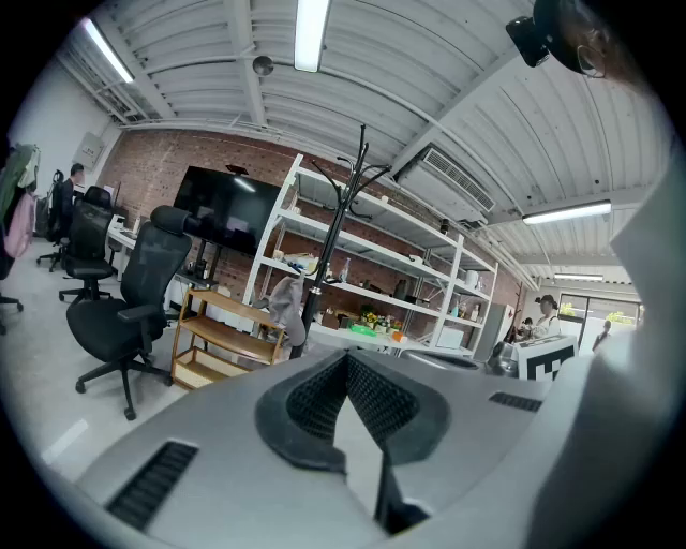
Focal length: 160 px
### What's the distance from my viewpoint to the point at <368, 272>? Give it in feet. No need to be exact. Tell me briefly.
Depth: 7 feet.

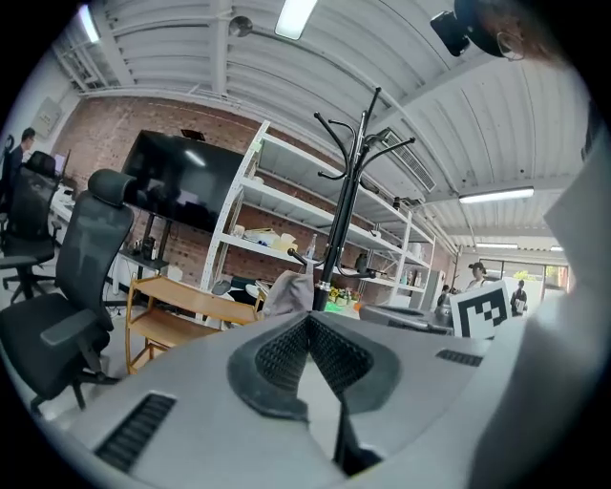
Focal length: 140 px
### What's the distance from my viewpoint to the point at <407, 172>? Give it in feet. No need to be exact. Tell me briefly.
Depth: 6 feet.

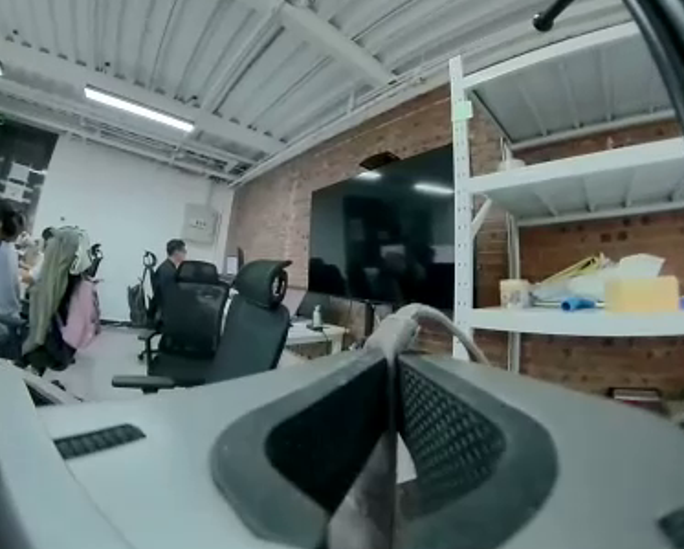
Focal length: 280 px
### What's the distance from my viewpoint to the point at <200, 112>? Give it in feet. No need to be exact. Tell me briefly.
Depth: 8 feet.

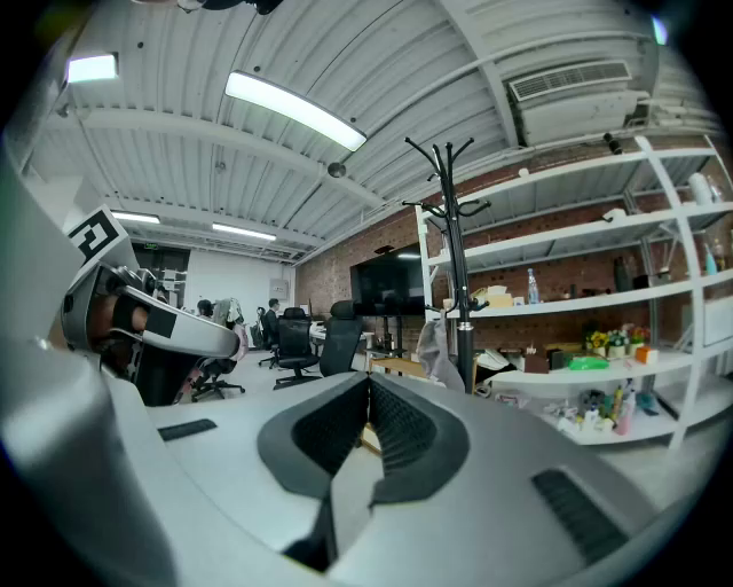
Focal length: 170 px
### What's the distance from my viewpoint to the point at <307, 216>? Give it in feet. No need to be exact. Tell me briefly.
Depth: 10 feet.

